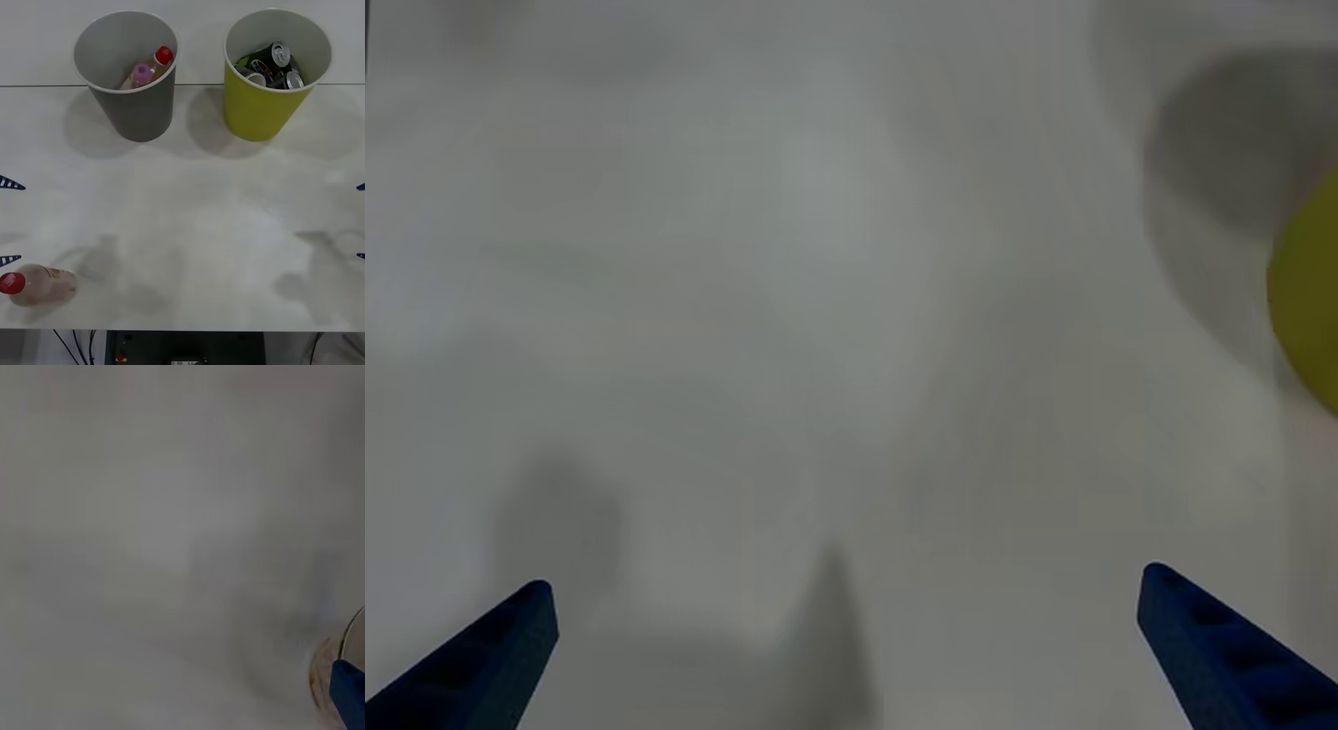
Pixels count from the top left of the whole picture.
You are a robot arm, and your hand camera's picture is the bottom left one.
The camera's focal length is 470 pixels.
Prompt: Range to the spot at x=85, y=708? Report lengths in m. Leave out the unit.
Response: 0.334

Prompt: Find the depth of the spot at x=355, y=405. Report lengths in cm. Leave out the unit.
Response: 37.1

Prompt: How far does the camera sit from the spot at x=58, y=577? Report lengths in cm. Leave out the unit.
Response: 36.8

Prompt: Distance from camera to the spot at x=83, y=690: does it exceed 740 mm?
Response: no

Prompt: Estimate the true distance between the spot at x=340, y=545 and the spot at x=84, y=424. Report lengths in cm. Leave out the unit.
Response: 23.4

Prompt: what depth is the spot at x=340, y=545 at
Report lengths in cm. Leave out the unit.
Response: 34.1

